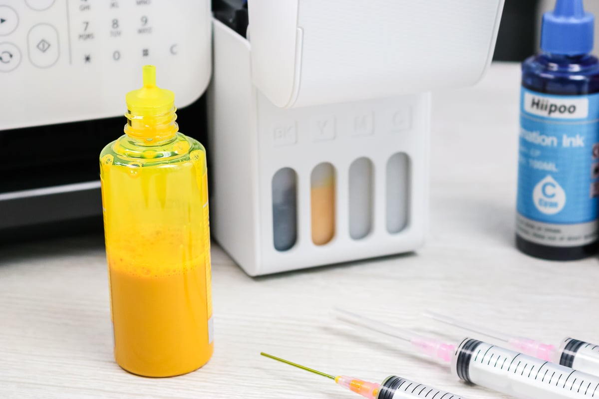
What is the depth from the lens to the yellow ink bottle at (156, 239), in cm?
80.9
